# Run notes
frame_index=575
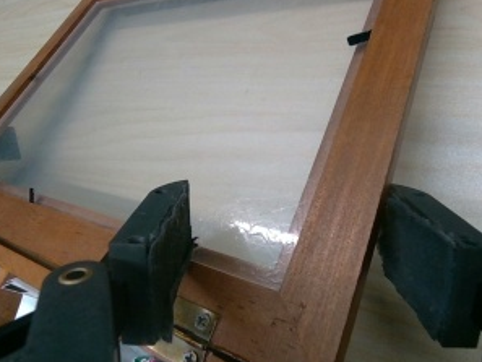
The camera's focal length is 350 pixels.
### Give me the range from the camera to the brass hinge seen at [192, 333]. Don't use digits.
four inches

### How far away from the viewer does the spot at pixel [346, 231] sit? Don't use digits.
three inches

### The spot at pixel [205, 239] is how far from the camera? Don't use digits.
six inches

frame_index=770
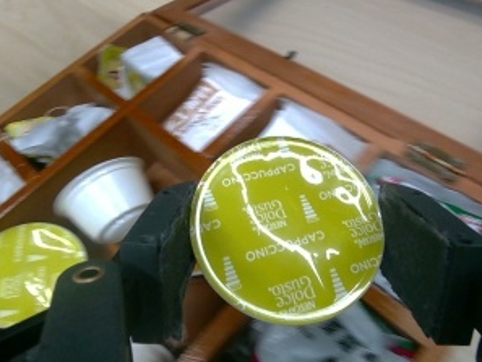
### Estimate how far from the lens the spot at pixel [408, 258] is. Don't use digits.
three inches

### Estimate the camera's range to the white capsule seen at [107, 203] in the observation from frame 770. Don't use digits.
seven inches

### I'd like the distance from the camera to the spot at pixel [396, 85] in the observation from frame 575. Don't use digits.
four inches

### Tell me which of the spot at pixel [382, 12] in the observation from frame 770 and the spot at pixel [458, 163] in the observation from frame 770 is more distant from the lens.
the spot at pixel [382, 12] in the observation from frame 770

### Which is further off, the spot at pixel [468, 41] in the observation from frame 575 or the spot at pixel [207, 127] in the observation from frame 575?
the spot at pixel [207, 127] in the observation from frame 575

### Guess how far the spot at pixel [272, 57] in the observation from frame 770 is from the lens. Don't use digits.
eight inches

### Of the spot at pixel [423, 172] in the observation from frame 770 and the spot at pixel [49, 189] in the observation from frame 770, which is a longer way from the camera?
the spot at pixel [49, 189] in the observation from frame 770

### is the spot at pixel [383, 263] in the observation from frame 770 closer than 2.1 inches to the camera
no

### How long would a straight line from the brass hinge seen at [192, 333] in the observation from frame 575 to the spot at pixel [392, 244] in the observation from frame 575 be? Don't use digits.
two inches

